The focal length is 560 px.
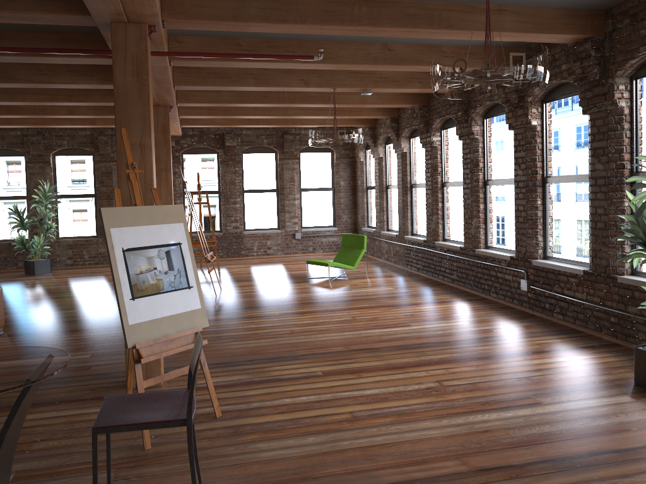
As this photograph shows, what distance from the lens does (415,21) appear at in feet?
17.1

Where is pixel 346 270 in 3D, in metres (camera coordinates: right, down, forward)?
(0.49, 1.12, 11.58)

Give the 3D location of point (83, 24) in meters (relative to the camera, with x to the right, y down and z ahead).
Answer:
(-2.05, -1.64, 4.78)

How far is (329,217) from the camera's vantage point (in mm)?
14772

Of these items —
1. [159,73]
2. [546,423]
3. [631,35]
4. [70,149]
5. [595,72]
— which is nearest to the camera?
[546,423]

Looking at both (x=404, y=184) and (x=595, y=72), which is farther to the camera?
(x=404, y=184)

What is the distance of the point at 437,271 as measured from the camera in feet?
32.5

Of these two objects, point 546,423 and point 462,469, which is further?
point 546,423

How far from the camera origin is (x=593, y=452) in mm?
3397

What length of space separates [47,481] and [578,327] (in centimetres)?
541

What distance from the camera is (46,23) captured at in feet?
15.5

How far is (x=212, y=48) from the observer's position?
245 inches

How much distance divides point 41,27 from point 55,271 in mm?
8365

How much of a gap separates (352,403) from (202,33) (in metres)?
4.16

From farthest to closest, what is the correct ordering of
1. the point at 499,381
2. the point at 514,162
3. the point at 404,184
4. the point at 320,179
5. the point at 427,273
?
the point at 320,179 > the point at 404,184 > the point at 427,273 > the point at 514,162 > the point at 499,381

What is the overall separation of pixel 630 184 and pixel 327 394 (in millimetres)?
3744

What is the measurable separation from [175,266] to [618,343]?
4474 mm

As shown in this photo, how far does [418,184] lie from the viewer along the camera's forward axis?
1100 centimetres

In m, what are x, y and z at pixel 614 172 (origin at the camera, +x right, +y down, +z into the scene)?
(2.98, -0.45, 5.71)

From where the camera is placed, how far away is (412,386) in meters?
4.62

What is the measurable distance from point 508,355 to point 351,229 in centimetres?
946

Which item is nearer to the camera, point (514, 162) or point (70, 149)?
point (514, 162)

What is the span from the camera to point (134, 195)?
13.2ft
